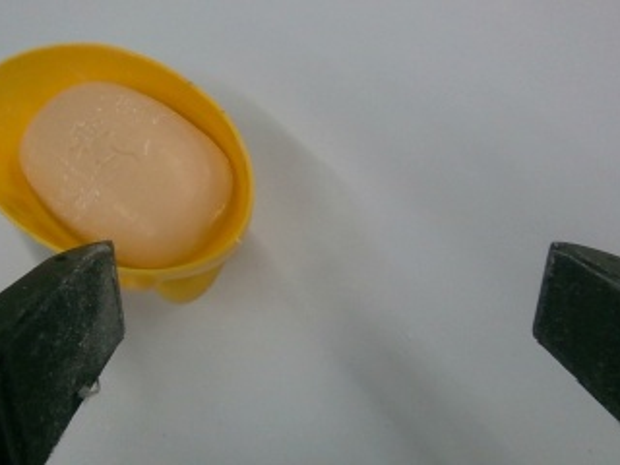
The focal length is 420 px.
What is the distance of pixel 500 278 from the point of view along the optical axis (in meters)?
0.168

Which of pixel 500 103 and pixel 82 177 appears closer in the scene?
pixel 82 177

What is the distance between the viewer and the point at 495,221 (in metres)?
0.178

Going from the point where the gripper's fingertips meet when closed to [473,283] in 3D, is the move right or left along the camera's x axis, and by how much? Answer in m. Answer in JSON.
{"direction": "right", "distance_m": 0.059}

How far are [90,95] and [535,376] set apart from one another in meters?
0.193

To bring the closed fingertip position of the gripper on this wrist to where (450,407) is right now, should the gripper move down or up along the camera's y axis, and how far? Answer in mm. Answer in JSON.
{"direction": "down", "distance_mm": 55}

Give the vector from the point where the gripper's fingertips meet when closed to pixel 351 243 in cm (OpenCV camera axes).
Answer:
(1.3, -0.2, 6.6)

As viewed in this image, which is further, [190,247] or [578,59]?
[578,59]

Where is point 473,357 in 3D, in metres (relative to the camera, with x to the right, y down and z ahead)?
(0.059, 0.045, 0.155)

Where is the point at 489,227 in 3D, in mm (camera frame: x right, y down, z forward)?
(74, -2, 177)

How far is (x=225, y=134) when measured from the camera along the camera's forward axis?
0.154 meters

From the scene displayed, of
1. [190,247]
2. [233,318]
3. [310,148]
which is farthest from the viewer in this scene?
[310,148]

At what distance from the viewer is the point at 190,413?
15.2 cm

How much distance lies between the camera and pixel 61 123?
152 millimetres

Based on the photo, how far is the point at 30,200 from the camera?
0.150 m

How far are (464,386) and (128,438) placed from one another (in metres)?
0.122

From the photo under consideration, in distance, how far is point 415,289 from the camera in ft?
0.550

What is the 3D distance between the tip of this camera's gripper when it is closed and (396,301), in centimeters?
6.4

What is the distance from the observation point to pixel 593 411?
145mm

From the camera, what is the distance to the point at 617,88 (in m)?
0.205

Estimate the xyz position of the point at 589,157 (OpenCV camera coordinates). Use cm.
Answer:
(12.3, -3.3, 18.9)

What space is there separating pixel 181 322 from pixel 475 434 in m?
0.115

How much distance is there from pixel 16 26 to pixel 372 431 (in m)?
0.314

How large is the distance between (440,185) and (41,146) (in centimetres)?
16.1

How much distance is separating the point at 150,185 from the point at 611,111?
0.206 meters

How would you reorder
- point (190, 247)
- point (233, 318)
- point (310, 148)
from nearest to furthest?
1. point (190, 247)
2. point (233, 318)
3. point (310, 148)
